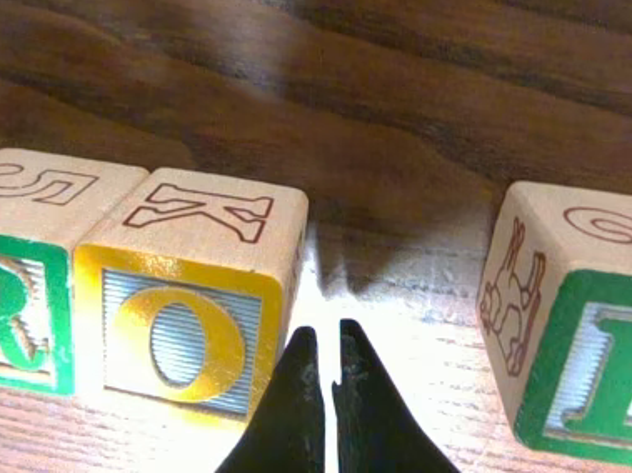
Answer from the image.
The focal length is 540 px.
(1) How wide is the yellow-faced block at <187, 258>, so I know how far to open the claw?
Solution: About 30 mm.
